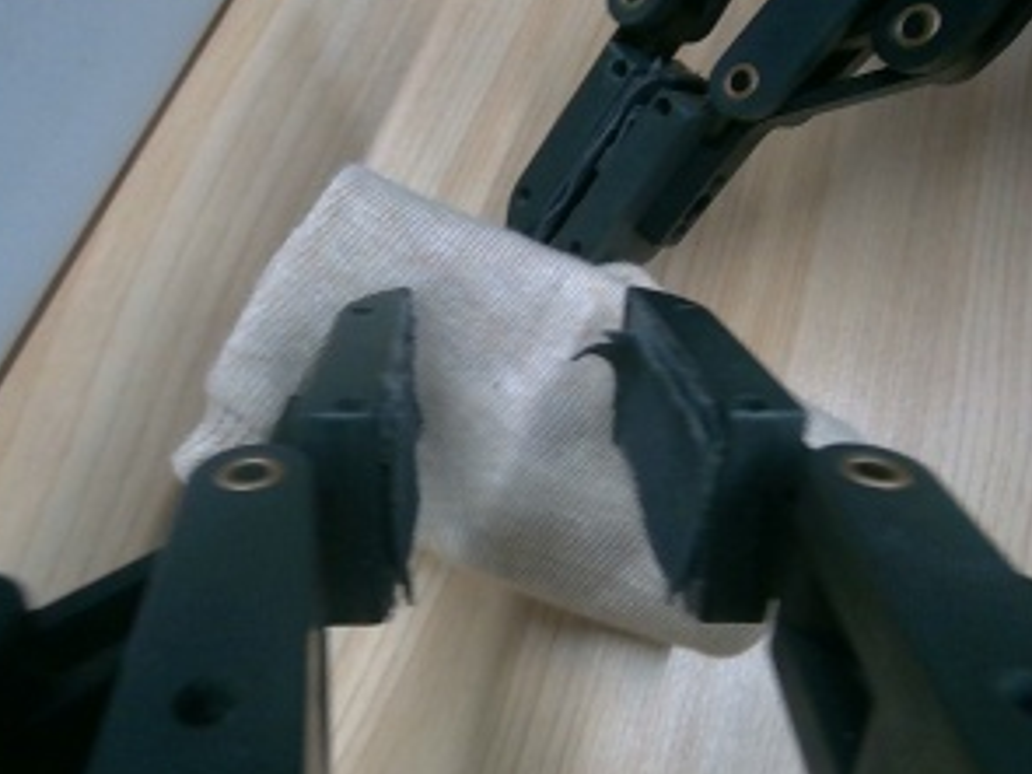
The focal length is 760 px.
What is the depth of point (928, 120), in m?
0.168
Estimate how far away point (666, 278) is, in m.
0.151
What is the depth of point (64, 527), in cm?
13.1
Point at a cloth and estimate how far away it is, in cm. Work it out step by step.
Location: (529, 513)
Edges: (460, 565), (568, 258)
Apparent size = √((568 - 460)² + (565 - 258)²) = 325 px
Real size ≈ 4.7 cm
Depth = focal length · real size / apparent size = 760 · 4.7 / 325 = 11.0 cm
